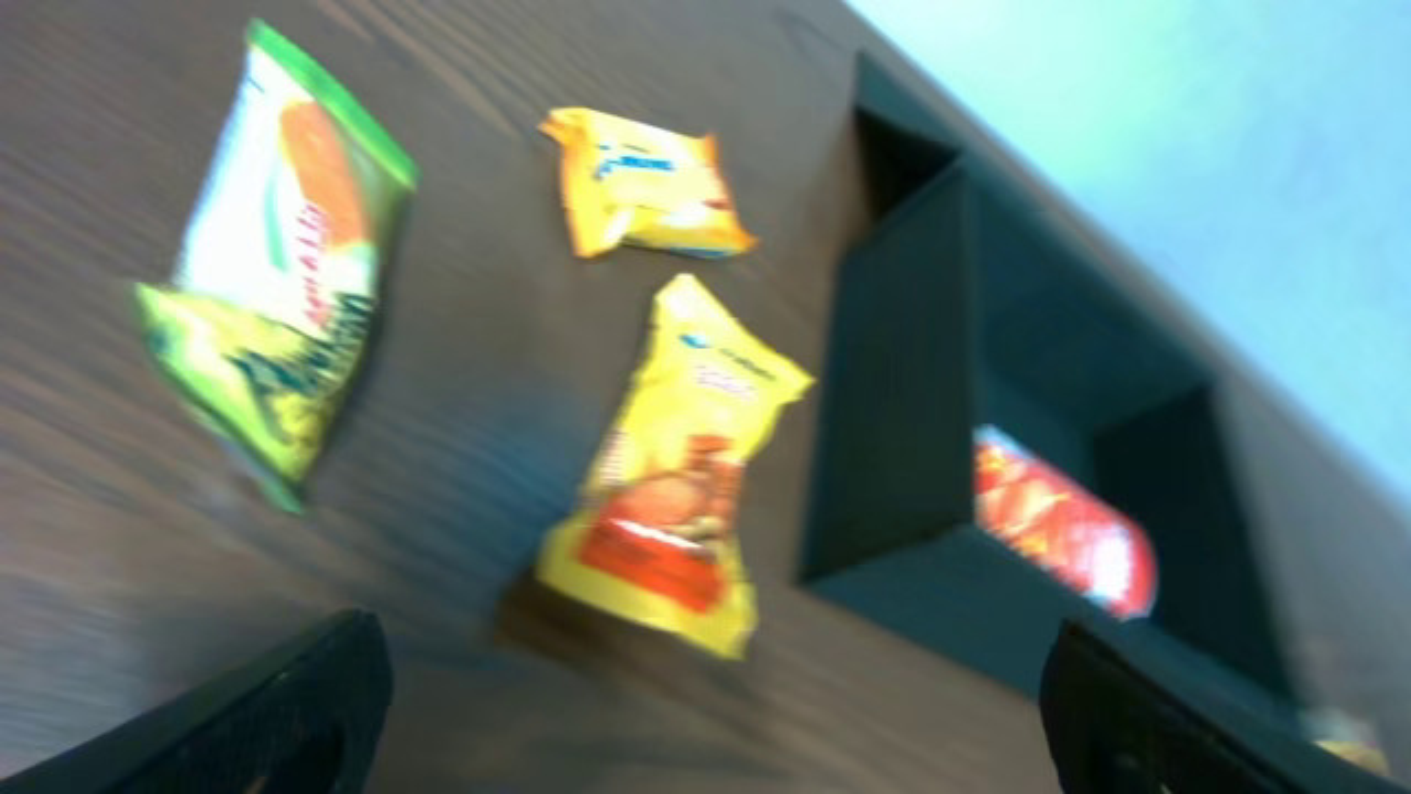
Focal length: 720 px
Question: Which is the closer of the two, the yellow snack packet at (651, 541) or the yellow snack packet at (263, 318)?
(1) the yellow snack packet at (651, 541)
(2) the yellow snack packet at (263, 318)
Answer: (2)

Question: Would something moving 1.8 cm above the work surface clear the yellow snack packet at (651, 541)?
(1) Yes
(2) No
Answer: (2)

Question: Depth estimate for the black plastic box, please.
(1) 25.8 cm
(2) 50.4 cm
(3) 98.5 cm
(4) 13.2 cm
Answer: (1)

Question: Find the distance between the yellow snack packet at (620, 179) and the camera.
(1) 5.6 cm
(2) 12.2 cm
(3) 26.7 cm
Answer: (3)

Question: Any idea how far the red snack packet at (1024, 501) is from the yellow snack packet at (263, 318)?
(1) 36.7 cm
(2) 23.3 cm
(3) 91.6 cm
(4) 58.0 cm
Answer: (2)

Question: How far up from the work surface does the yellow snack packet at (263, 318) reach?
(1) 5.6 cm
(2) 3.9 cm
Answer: (2)

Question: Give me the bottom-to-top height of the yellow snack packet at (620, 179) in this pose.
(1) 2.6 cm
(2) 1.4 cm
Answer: (1)

